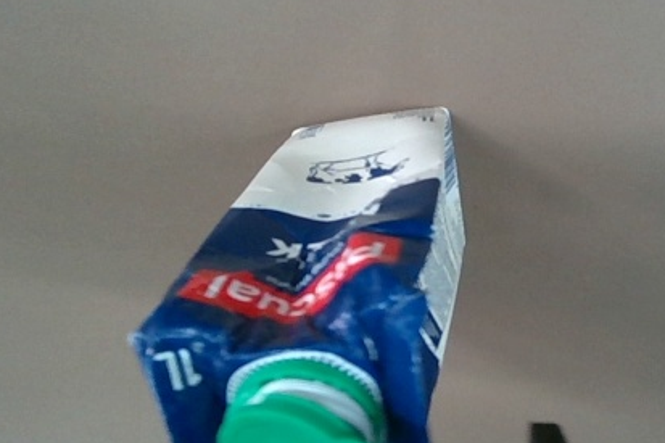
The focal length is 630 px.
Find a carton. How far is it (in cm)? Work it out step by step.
Pixel: (332, 316)
Edges: (143, 367), (444, 355)
Size in pixels = √((444 - 143)² + (367 - 355)²) = 301 px
Physical size ≈ 6.1 cm
Distance = focal length × physical size / size in pixels = 630 × 6.1 / 301 = 12.8 cm
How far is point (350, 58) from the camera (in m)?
0.284
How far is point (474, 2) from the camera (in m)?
0.272
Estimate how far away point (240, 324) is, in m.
0.129
